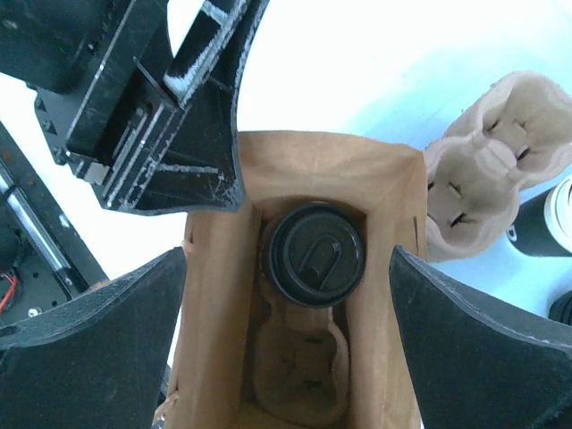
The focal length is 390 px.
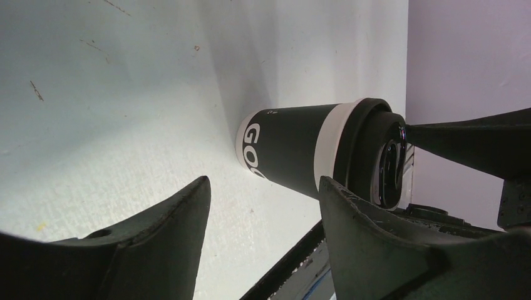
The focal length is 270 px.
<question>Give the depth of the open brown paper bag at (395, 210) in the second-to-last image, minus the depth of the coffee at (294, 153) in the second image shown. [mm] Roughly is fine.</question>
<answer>62</answer>
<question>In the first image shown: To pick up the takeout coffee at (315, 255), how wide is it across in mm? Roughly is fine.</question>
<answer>82</answer>
